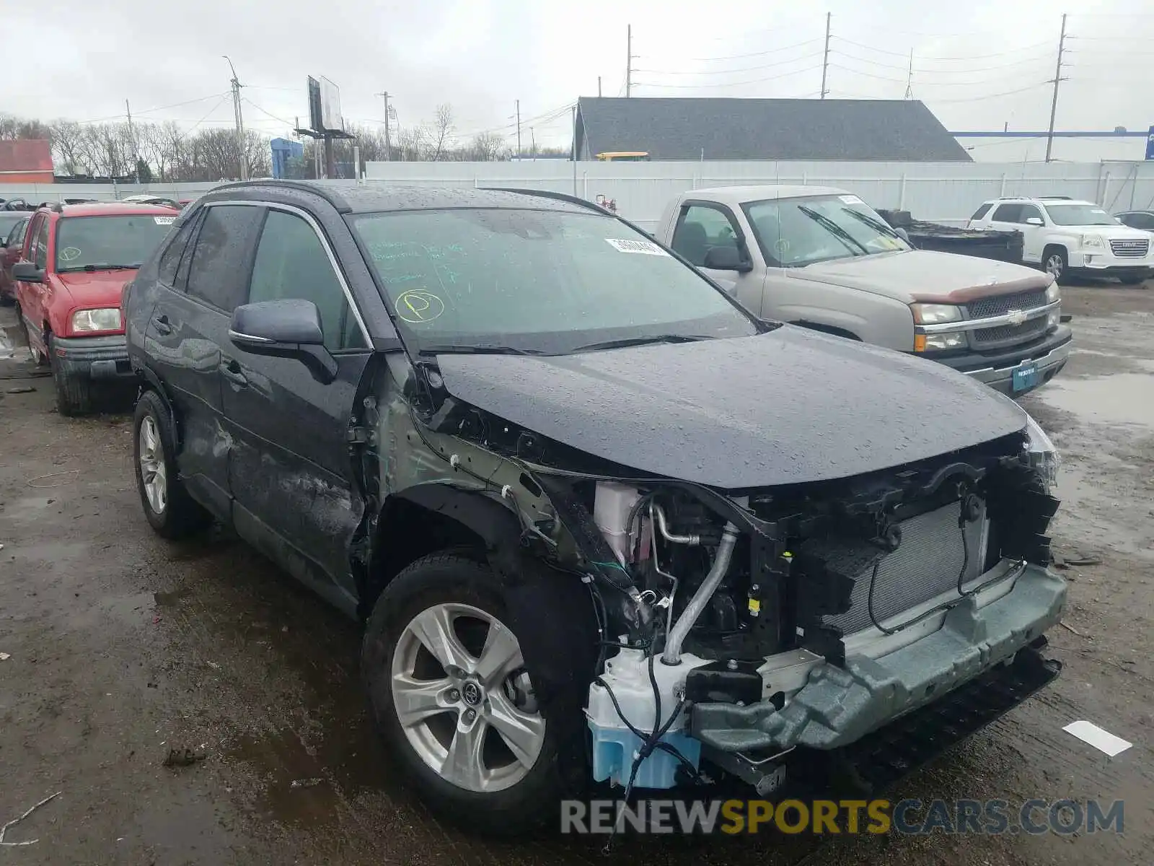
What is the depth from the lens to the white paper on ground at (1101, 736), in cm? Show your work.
Edges: (1068, 723), (1123, 751)
Real span across the view ≈ 22.6 cm
Span in the image = sqrt((1123 - 1068)^2 + (751 - 723)^2) = 62 px
Focal length ≈ 900 px
Distance = focal length * real span / span in the image = 900 * 22.6 / 62 = 328.1 cm
